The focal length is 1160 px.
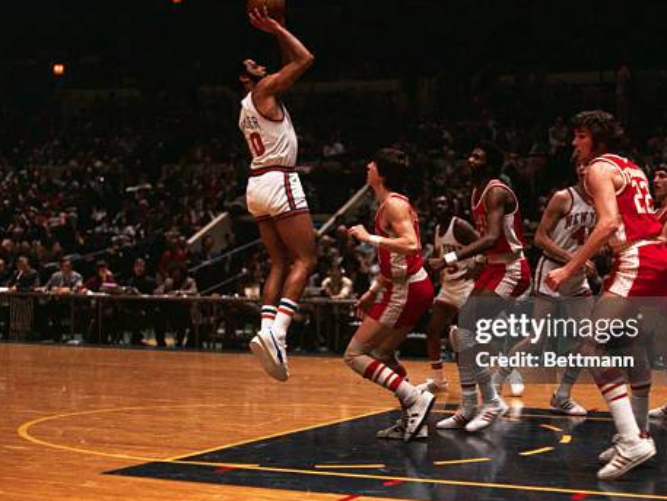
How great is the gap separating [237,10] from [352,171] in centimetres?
713

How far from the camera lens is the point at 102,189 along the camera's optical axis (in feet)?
70.0

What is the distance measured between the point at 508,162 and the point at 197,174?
8.11 meters

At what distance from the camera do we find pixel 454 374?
11909 mm

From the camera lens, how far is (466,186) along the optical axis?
17.3 m

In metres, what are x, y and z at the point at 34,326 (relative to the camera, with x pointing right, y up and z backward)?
(-4.20, -1.06, -16.48)

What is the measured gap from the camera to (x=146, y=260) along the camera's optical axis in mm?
17202

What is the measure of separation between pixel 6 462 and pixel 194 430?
1.55 m

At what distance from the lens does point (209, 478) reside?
5985mm

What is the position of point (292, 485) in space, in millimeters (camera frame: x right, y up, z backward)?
(-202, -1169, -5801)

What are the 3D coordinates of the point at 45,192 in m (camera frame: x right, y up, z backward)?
(-5.36, 1.09, -21.85)

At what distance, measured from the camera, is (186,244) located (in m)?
17.4

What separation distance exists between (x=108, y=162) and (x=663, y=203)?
1596 centimetres

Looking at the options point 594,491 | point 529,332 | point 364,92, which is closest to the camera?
point 594,491

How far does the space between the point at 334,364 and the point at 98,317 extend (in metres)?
4.40

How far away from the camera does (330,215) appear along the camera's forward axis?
1988 centimetres

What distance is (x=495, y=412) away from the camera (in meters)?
7.72

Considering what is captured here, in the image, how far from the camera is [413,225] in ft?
22.7

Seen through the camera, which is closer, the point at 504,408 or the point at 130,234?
the point at 504,408

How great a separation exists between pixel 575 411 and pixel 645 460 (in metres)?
2.39

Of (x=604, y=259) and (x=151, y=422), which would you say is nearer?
(x=151, y=422)

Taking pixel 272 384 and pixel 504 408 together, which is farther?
pixel 272 384

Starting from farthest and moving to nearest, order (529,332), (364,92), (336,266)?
(364,92) → (336,266) → (529,332)
